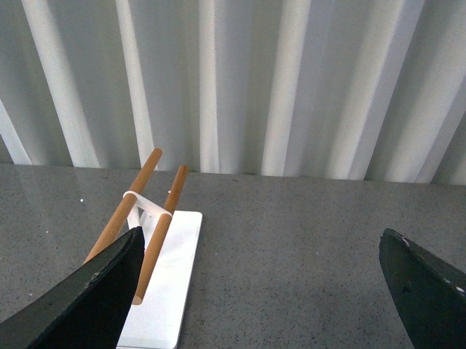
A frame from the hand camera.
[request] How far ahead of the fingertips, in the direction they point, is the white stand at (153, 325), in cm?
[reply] About 14.2 centimeters along the axis.
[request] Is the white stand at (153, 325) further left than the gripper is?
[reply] yes
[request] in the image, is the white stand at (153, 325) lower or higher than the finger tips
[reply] The white stand at (153, 325) is lower in the image.
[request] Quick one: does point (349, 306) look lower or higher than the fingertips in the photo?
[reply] Point (349, 306) is lower in the photo.
